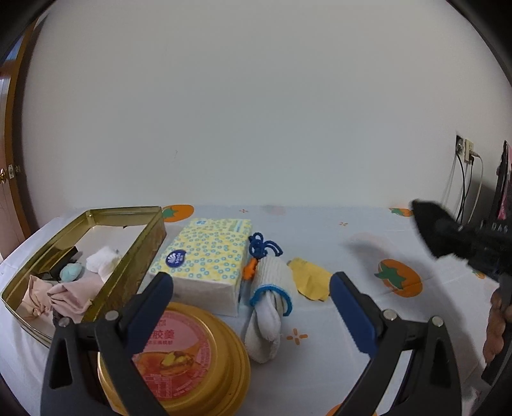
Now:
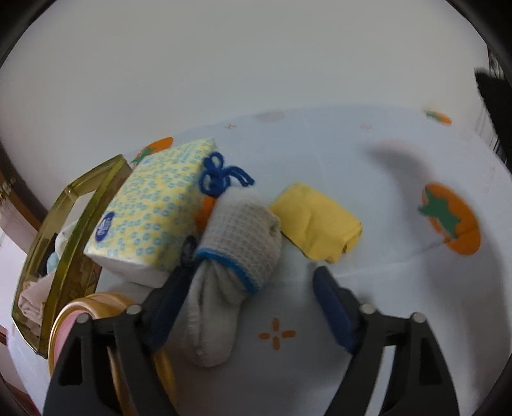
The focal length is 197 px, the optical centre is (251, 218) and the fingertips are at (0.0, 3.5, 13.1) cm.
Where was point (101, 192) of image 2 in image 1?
[147, 232]
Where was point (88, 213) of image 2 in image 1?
[137, 244]
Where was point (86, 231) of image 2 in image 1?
[135, 257]
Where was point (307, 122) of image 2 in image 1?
[301, 218]
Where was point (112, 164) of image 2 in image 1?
[146, 210]
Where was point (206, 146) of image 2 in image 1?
[249, 225]
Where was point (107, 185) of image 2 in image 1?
[151, 228]
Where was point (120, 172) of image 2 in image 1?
[158, 221]
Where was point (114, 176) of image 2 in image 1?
[155, 222]
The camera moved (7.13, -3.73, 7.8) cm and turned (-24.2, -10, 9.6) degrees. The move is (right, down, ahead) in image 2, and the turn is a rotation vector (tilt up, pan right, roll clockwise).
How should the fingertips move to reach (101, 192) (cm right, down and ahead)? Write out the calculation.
In image 1: (147, 232)
Lens distortion: too large to triangulate
Depth ≈ 17.9 cm
Right of the camera ≈ -17.5 cm
Down from the camera ≈ -3.0 cm
Offset = (right, down, depth) - fingertips = (-17.5, -3.0, 17.9) - (0.0, 3.5, 13.1) = (-17.5, -6.5, 4.8) cm
Between the fingers? no
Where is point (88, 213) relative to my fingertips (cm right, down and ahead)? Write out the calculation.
In image 1: (137, 244)
Lens distortion: too large to triangulate
Depth ≈ 15.5 cm
Right of the camera ≈ -17.4 cm
Down from the camera ≈ -0.5 cm
Offset = (right, down, depth) - fingertips = (-17.4, -0.5, 15.5) - (0.0, 3.5, 13.1) = (-17.4, -4.0, 2.4) cm
Between the fingers? no
